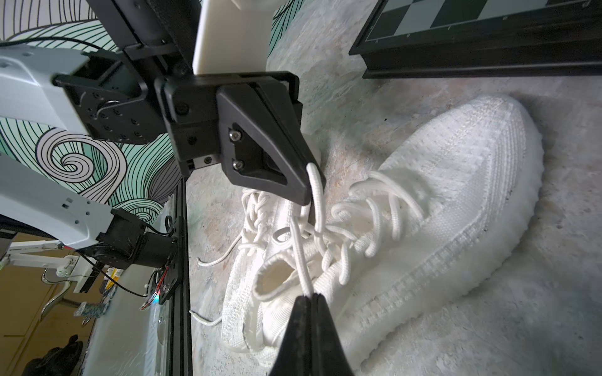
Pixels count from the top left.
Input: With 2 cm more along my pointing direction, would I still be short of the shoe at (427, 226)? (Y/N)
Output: Y.
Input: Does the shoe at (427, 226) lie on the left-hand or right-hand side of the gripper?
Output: right
